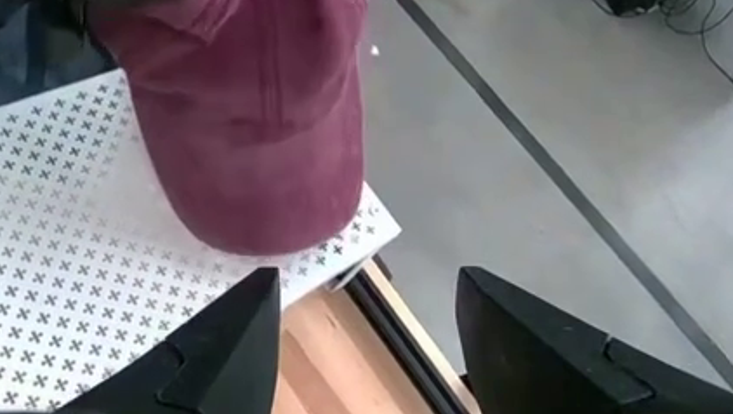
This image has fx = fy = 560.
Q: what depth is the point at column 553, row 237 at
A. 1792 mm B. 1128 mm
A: A
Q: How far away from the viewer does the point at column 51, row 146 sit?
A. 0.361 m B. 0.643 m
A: A
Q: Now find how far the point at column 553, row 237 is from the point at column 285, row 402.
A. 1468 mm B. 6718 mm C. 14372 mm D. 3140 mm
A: A
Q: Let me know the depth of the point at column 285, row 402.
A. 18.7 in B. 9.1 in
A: A
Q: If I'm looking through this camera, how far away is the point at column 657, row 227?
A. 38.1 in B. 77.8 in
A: B
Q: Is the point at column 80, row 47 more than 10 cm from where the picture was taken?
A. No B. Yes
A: B
